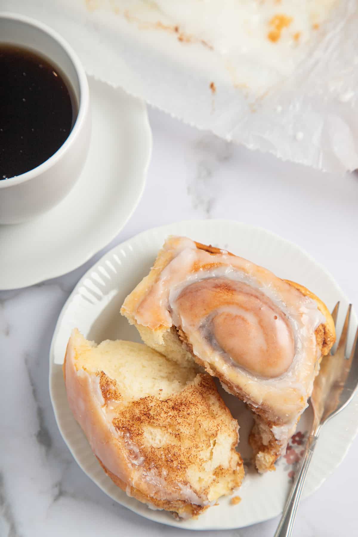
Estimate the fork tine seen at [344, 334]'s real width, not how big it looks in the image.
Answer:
0.003 m
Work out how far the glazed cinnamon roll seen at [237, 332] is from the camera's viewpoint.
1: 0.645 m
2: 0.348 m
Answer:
2
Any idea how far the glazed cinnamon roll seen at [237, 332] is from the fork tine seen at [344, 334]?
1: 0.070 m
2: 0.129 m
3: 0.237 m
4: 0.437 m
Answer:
1
